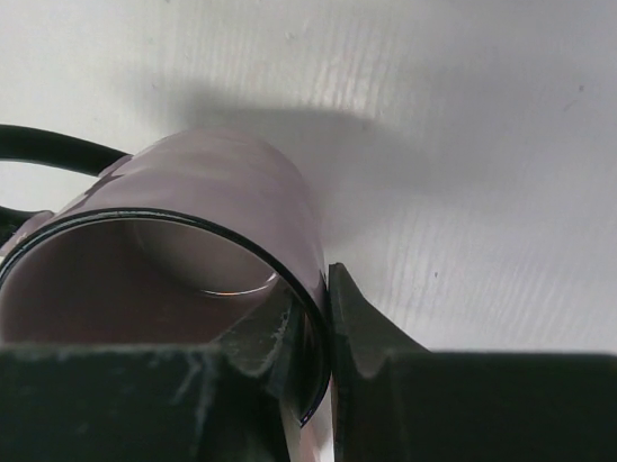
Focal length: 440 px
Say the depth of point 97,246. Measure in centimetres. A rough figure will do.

Somewhere near 15 centimetres.

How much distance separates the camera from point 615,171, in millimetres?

166 millimetres.

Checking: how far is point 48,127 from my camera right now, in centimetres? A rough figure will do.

About 23 centimetres.

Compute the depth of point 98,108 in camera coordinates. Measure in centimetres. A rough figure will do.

I'd say 22 centimetres.

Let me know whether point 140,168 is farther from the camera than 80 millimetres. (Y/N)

Y

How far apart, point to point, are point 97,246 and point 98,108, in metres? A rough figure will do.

Best guess: 0.10 metres.

